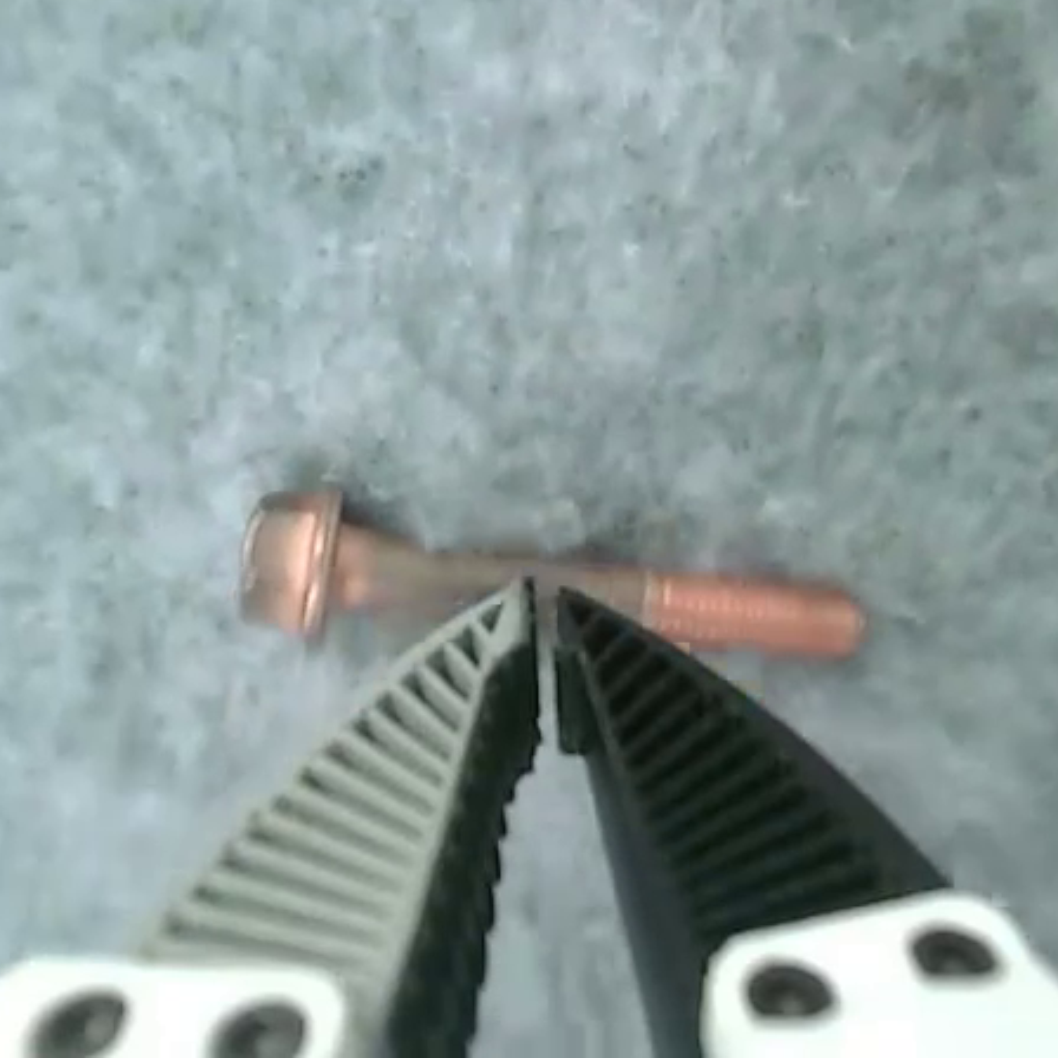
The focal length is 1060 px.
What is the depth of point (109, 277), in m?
0.12
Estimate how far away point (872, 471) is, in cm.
13.3
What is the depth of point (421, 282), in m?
0.12
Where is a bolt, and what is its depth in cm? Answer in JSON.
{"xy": [714, 608], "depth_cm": 13.0}
